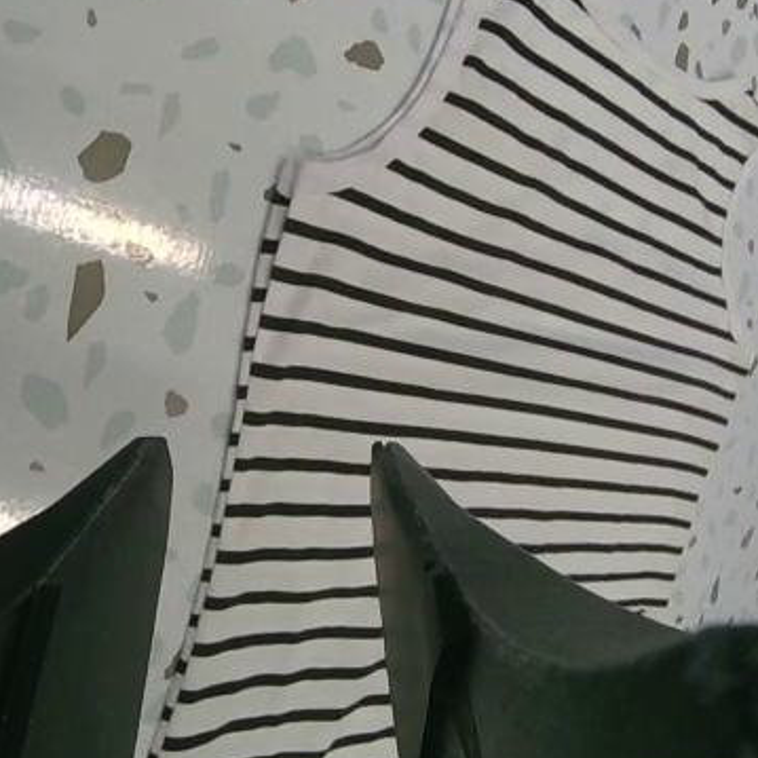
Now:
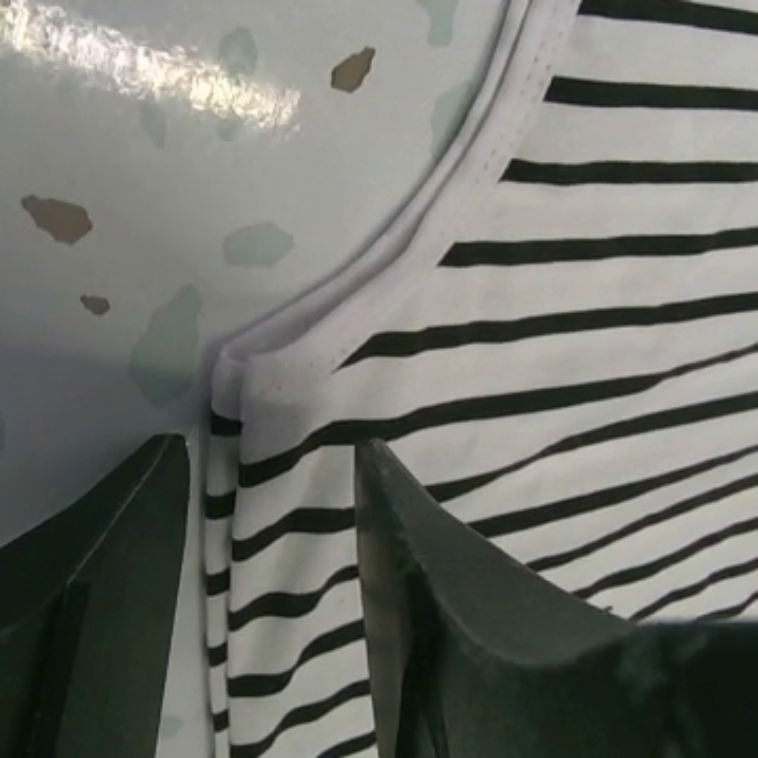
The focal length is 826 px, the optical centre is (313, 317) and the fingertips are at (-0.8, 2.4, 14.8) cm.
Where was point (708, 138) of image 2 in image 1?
[526, 160]
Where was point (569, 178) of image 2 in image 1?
[453, 150]
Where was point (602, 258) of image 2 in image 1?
[469, 205]
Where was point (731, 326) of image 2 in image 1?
[538, 282]
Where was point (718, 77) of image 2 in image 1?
[530, 128]
